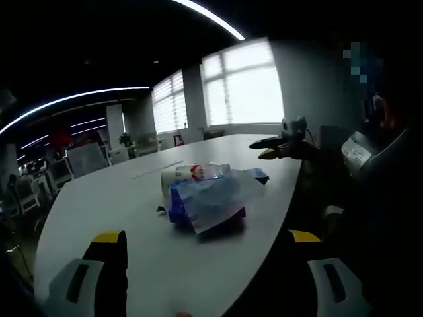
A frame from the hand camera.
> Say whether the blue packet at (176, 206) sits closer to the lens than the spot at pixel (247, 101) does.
Yes.
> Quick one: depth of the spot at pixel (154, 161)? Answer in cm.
The distance from the camera to the spot at pixel (154, 161) is 85 centimetres.
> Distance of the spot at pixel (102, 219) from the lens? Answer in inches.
Along the camera's viewing axis, the spot at pixel (102, 219) is 10 inches out.
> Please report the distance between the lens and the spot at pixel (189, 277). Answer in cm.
Along the camera's viewing axis, the spot at pixel (189, 277) is 14 centimetres out.
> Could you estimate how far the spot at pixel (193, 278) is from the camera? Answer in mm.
Relative to the camera, the spot at pixel (193, 278) sits at a depth of 137 millimetres.
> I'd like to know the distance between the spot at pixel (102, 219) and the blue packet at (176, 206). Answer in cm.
The blue packet at (176, 206) lies at a distance from the spot at pixel (102, 219) of about 23 centimetres.
